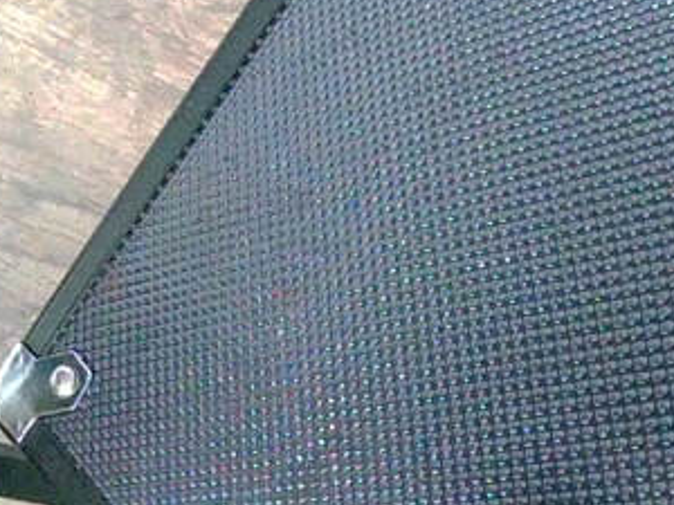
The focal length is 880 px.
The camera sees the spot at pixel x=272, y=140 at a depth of 6.3 inches.
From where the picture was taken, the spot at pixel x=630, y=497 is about 4.3 inches away.
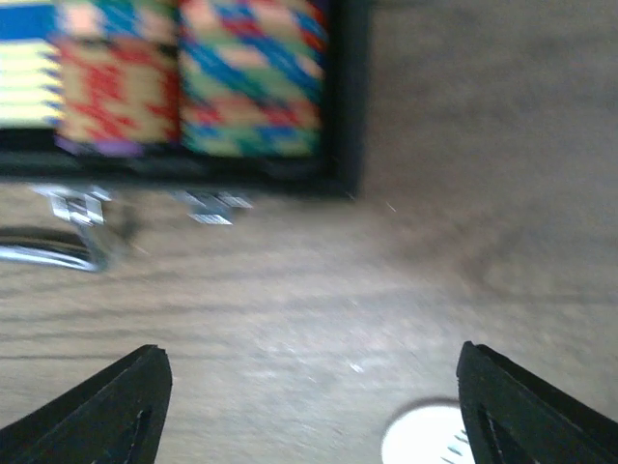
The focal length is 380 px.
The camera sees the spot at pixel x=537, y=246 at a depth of 5.0 inches.
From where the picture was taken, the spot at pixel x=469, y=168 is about 5.0 inches away.
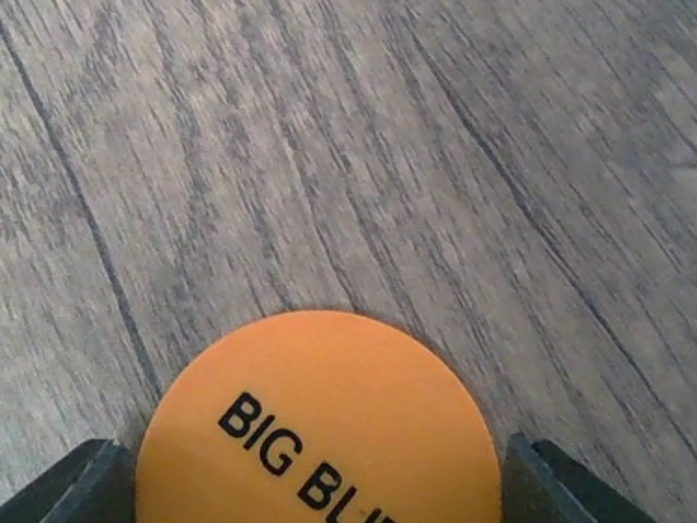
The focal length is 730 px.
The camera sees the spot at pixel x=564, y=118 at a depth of 4.5 inches.
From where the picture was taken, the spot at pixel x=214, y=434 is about 3.7 inches away.
